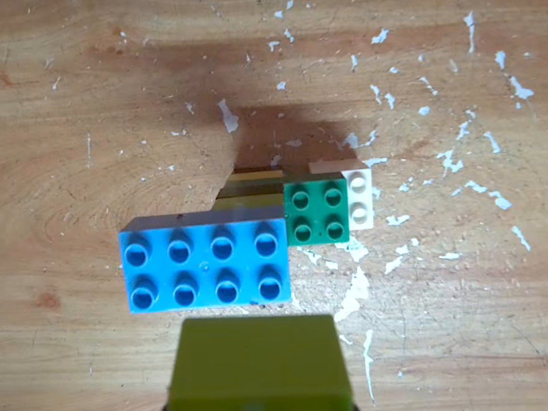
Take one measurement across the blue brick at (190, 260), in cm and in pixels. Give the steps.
Real size ≈ 6.1 cm
Edges: (123, 266), (287, 253)
Apparent size = √((287 − 123)² + (266 − 253)²) = 165 px
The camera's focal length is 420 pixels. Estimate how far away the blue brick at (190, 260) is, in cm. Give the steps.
Distance from the camera = focal length × real size ÷ apparent size = 420 × 6.1 ÷ 165 = 15.5 cm
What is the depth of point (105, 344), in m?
0.30
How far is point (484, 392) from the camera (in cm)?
29.1
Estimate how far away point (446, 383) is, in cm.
29.1
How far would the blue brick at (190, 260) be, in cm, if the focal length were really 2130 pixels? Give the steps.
Distance from the camera = focal length × real size ÷ apparent size = 2130 × 6.1 ÷ 165 = 78.7 cm
